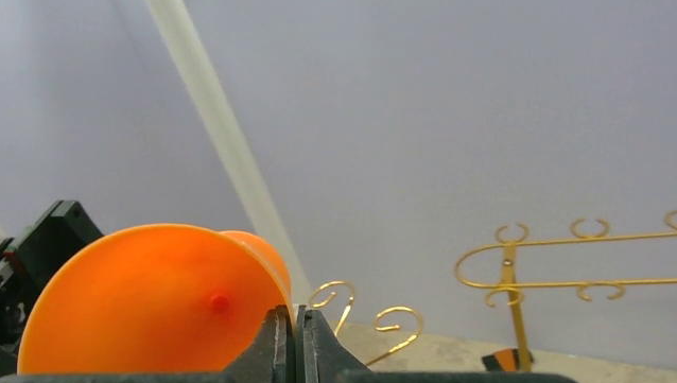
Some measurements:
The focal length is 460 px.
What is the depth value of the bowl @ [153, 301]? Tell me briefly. Roughly 0.149 metres from the viewpoint.
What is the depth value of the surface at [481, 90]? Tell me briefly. Roughly 0.630 metres from the viewpoint.
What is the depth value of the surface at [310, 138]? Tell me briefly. Roughly 0.816 metres from the viewpoint.
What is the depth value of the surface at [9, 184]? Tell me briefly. Roughly 0.723 metres from the viewpoint.
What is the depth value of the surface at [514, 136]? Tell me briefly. Roughly 0.637 metres from the viewpoint.
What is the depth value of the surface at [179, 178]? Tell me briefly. Roughly 0.989 metres from the viewpoint.
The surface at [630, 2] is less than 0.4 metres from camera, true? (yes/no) no
